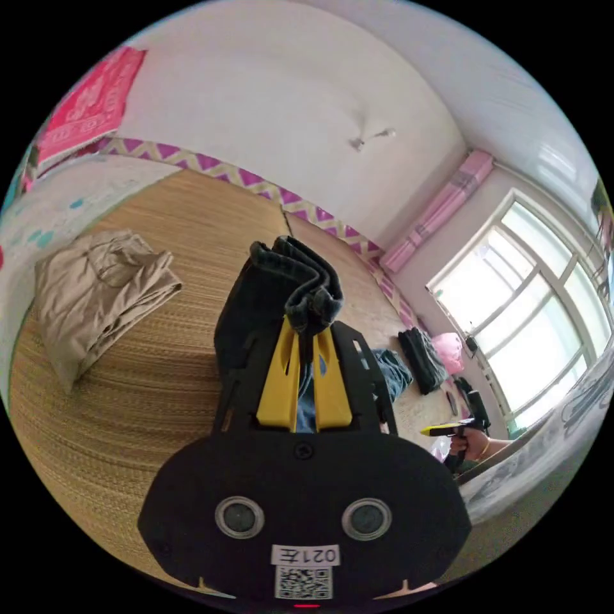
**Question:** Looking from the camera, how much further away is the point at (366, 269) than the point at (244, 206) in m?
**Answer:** ~0.70 m

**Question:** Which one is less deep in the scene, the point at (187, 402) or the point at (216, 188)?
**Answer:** the point at (187, 402)

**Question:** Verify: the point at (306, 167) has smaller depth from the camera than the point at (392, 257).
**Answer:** yes

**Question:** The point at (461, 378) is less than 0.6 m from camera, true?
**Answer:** no

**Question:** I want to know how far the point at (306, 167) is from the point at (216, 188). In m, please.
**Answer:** ~0.85 m

